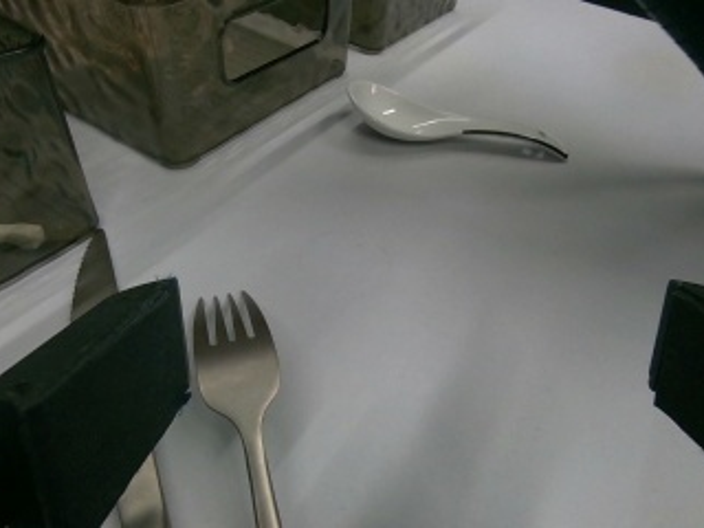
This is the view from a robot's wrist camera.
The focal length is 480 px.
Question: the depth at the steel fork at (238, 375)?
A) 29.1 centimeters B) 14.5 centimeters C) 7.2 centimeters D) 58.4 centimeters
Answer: B

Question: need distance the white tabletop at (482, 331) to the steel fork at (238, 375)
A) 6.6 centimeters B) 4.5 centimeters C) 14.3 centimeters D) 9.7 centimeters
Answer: D

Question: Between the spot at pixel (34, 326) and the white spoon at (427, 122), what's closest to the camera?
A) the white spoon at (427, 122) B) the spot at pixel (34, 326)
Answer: B

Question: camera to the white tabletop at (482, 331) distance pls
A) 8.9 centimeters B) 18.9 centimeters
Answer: B

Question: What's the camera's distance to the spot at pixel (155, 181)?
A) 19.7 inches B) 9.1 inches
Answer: B

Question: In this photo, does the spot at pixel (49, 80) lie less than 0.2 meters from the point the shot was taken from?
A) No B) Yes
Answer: B

